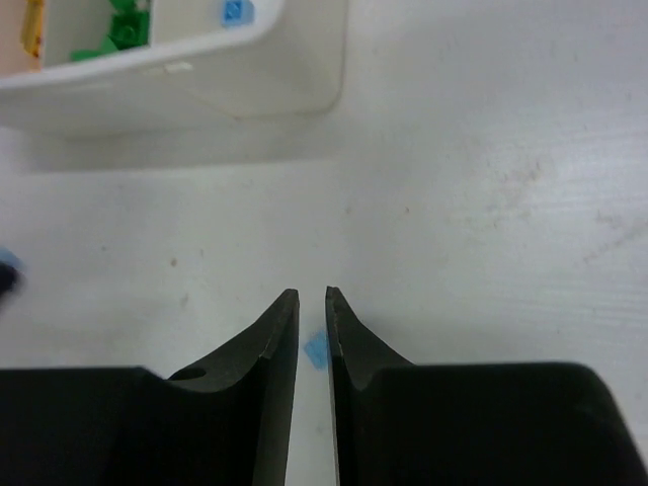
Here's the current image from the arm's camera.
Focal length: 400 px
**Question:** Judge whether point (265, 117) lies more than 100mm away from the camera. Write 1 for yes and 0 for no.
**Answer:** 1

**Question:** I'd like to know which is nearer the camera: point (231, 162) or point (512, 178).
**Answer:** point (512, 178)

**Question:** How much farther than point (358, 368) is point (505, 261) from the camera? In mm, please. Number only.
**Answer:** 117

